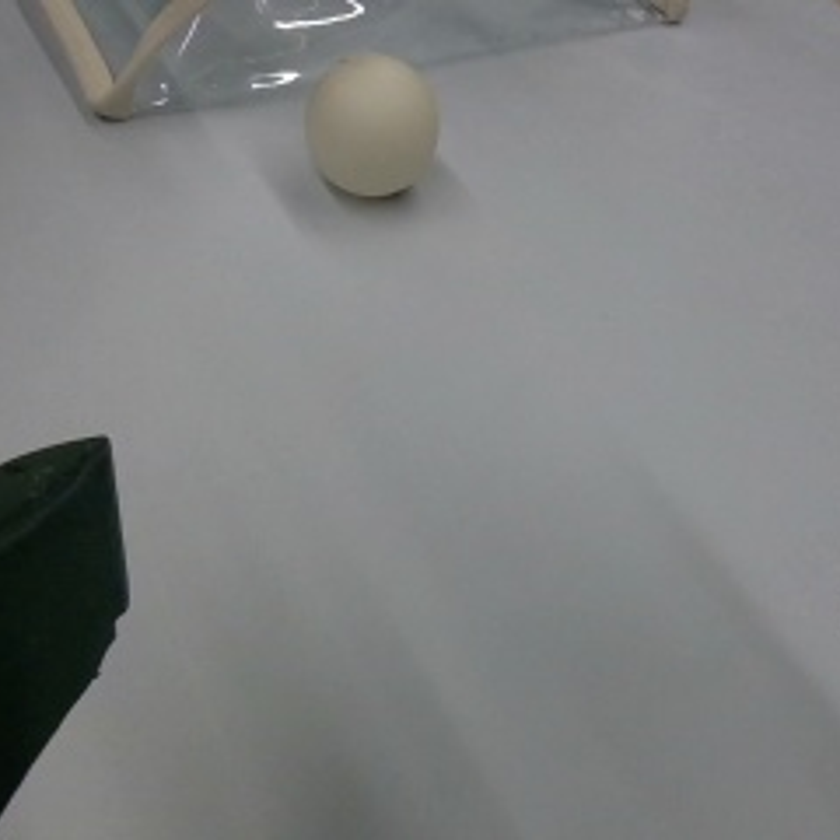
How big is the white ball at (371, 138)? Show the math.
Physical span ~ 3.8 cm
Endpoints: (371, 54), (371, 194)
Apparent span = 194 - 54 = 140 px
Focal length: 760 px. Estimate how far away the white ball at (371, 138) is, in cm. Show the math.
Distance from the camera = focal length * physical span / apparent span = 760 * 3.8 / 140 = 20.6 cm
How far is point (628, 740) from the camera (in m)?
0.156
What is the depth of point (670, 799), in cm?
15.0
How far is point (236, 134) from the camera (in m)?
0.248
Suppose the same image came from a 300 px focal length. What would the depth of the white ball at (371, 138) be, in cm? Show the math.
Distance from the camera = focal length * physical span / apparent span = 300 * 3.8 / 140 = 8.1 cm
